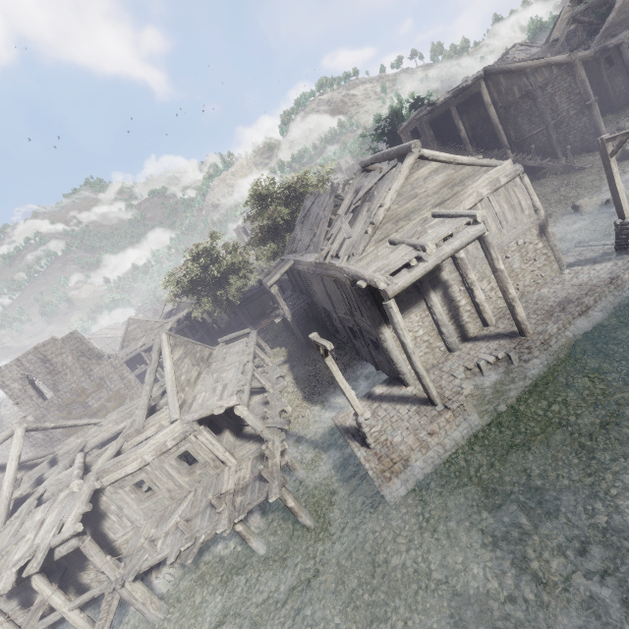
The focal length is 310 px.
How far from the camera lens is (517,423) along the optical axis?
431 inches

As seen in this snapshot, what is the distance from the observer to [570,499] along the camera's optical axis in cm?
828

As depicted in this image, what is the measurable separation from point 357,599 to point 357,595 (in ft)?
0.33

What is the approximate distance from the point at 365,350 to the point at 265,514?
882 centimetres

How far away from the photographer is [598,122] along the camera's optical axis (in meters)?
22.4

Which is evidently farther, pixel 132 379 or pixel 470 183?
pixel 132 379

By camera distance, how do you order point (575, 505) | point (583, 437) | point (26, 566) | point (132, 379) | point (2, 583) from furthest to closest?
1. point (132, 379)
2. point (26, 566)
3. point (2, 583)
4. point (583, 437)
5. point (575, 505)

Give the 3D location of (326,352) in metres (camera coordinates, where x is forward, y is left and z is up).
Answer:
(10.48, -0.41, -1.26)

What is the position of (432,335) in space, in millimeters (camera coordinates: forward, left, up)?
(13984, -5266, -940)

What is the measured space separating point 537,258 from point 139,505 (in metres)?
21.3

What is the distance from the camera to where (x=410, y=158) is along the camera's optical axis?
12.2 m

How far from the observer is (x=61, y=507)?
41.0ft

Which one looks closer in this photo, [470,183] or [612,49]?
[470,183]

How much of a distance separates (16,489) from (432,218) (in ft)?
74.5

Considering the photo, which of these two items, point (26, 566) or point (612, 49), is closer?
point (26, 566)

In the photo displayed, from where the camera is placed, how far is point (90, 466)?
619 inches

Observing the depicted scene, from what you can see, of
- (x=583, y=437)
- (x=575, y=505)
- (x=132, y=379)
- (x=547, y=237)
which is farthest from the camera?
(x=132, y=379)

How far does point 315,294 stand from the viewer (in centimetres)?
2041

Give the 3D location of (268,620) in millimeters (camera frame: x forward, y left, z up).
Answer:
(10023, 1457, -9757)

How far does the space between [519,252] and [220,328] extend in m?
38.4

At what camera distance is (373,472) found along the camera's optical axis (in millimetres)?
10727

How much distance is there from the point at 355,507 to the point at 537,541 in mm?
5742

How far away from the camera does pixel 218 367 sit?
57.6 feet
